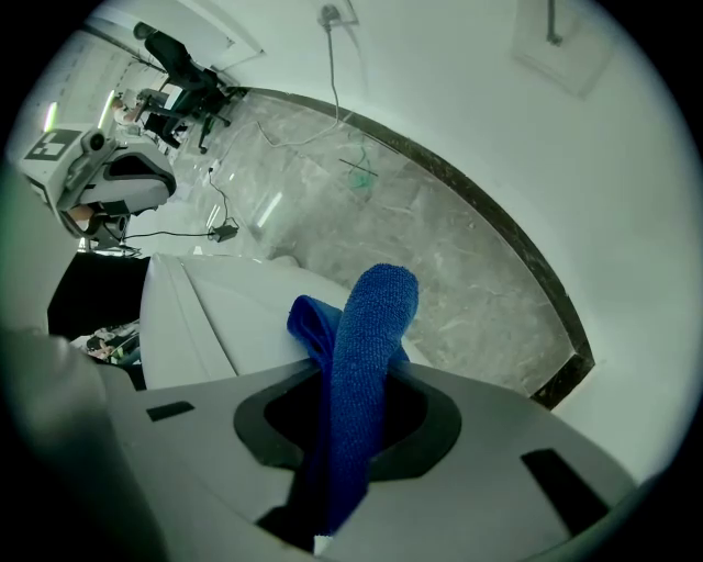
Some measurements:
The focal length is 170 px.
How far from the camera would you say the blue cloth at (368, 329) is? Reply in plain English. Answer: Relative to the camera, the blue cloth at (368, 329) sits at a depth of 8.3 centimetres.
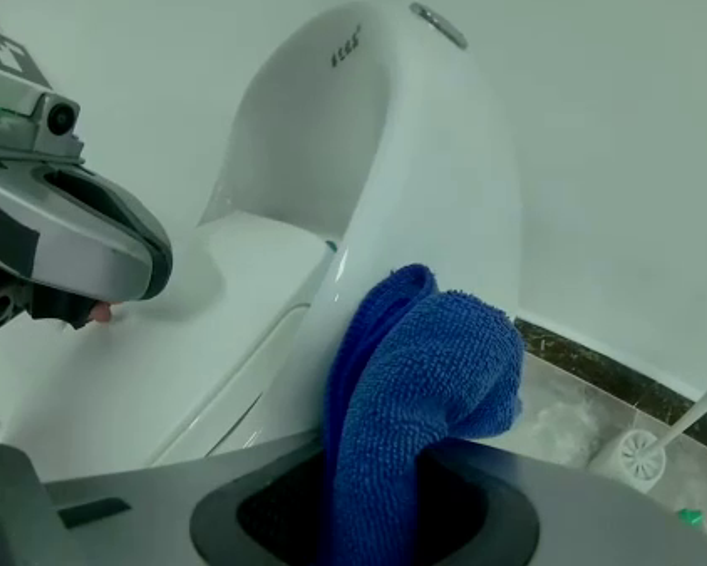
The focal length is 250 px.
How far from the camera would you say the blue cloth at (411, 387) is? Reply in plain English. Answer: Relative to the camera, the blue cloth at (411, 387) sits at a depth of 7.6 centimetres.
